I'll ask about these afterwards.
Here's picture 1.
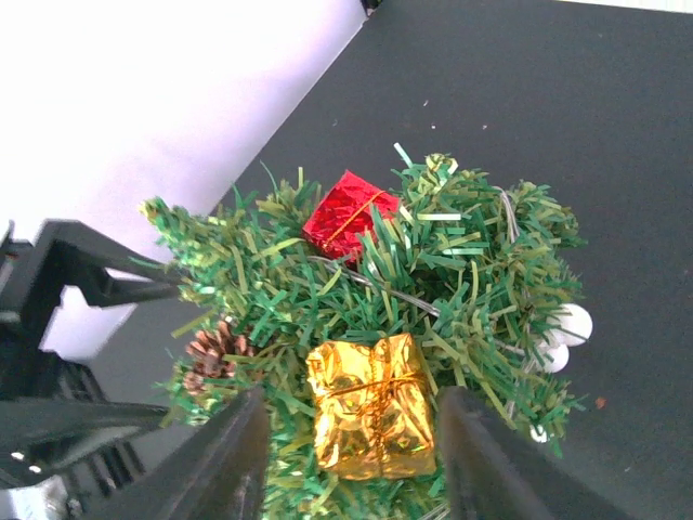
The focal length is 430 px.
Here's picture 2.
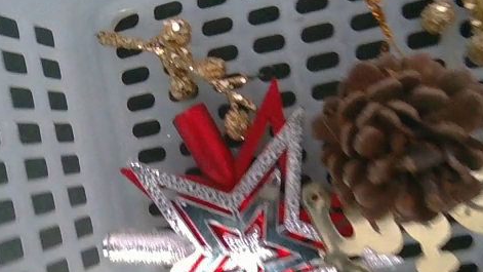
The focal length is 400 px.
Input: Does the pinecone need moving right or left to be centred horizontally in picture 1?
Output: right
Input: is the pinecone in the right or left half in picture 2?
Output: right
